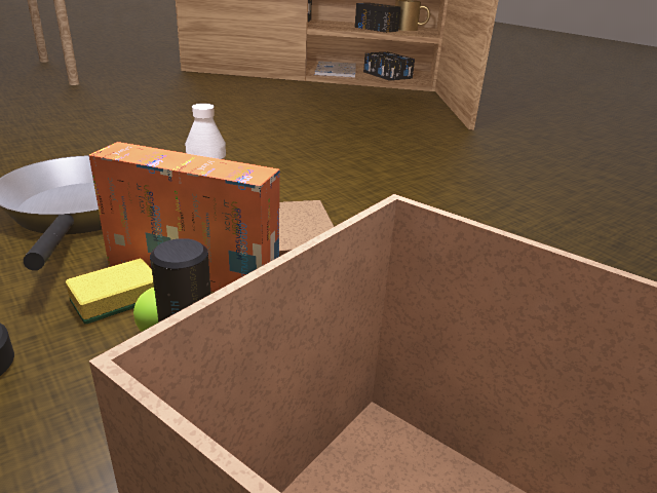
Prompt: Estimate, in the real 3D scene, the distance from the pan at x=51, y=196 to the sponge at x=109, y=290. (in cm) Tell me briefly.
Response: It comes to 36.6cm.

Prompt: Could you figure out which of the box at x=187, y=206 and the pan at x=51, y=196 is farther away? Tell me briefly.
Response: That would be the pan.

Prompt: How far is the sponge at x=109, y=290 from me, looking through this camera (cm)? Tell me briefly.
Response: Around 61.3cm.

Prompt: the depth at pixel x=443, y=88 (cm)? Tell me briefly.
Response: The depth is 161.3cm.

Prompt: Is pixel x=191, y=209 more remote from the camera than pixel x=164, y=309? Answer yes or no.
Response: Yes

